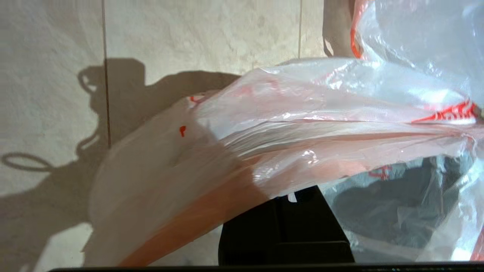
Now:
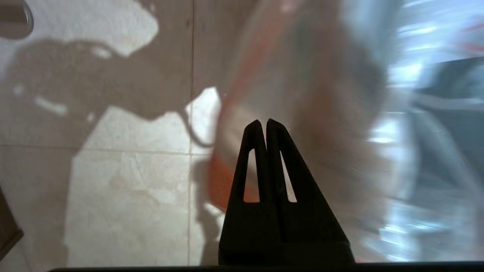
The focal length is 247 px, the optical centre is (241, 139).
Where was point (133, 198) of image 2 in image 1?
out of view
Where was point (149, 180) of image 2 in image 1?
out of view
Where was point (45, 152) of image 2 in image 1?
out of view
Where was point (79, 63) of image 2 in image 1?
out of view
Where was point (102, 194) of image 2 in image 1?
out of view
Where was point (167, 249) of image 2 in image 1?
out of view
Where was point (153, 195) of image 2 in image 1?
out of view
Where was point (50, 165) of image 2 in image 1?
out of view
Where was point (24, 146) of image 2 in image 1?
out of view
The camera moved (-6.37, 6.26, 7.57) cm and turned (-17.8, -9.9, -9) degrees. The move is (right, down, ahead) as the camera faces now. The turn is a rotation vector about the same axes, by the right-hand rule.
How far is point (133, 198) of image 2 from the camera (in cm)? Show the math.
In image 1: out of view, so can't triangulate
Depth ≈ 43.6 cm
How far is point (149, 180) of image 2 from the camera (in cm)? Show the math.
In image 1: out of view, so can't triangulate
Depth ≈ 42.2 cm
